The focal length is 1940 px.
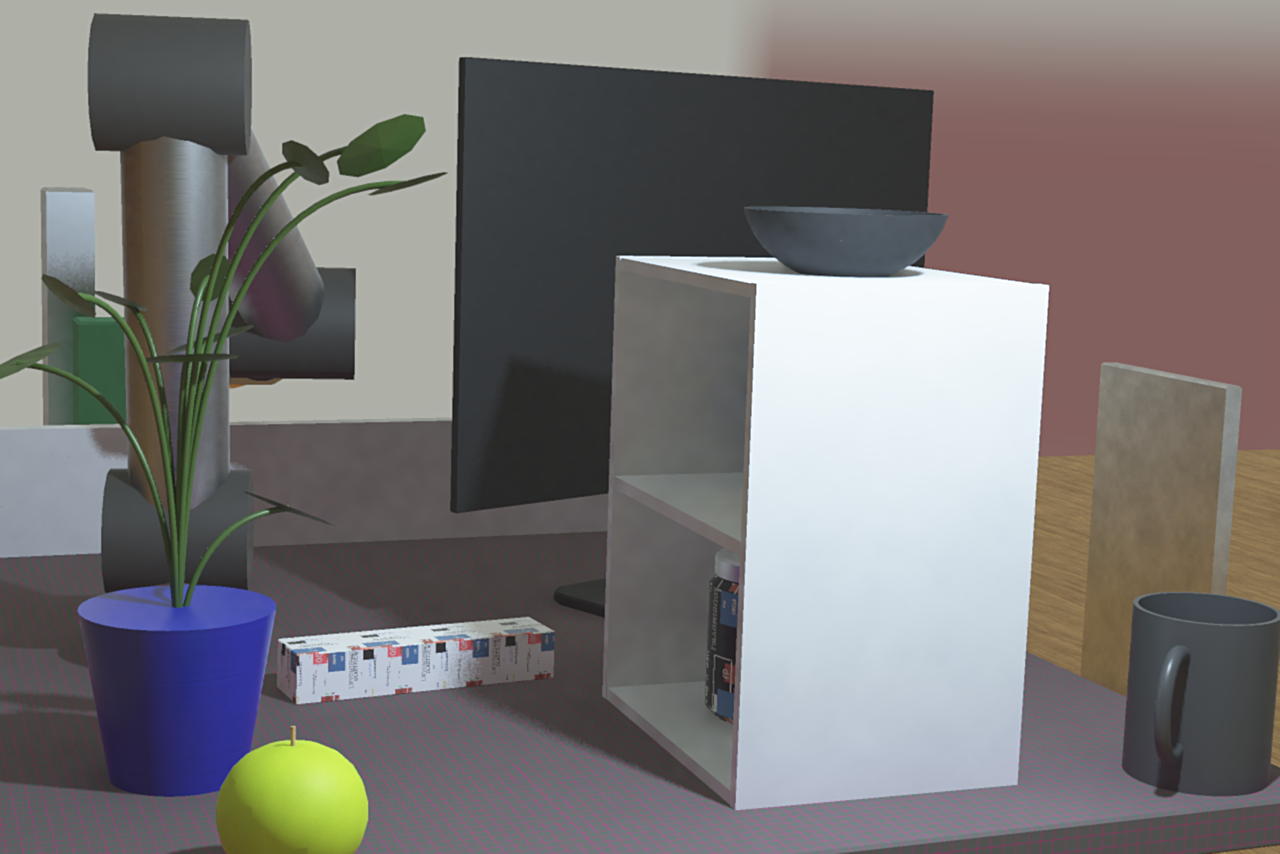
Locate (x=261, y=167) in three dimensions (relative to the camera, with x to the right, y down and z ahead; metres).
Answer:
(-0.272, -0.187, 1.398)

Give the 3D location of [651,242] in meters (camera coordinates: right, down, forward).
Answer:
(0.009, -0.148, 1.564)

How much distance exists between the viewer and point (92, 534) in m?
1.772

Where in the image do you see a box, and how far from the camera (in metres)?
[413,659], 1.356 metres

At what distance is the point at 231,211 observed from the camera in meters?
1.397

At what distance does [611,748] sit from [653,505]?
159 mm

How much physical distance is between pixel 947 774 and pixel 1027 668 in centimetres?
31.5

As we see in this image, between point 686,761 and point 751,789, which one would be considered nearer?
point 751,789

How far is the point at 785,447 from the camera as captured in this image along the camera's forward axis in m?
1.116

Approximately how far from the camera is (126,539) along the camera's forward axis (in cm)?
136.5

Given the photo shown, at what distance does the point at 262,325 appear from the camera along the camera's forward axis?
60.52 inches

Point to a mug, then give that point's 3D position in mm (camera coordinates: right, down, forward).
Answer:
[1201, 693], at (343, 163, 1186)

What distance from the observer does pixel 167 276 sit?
1.322m

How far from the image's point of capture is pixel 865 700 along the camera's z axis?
1.158 metres

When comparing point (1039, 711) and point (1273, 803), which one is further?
point (1039, 711)

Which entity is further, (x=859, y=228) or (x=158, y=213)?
(x=158, y=213)

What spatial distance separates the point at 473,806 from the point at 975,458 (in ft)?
1.183

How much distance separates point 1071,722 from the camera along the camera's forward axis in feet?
4.400

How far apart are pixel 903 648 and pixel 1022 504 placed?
0.373 feet
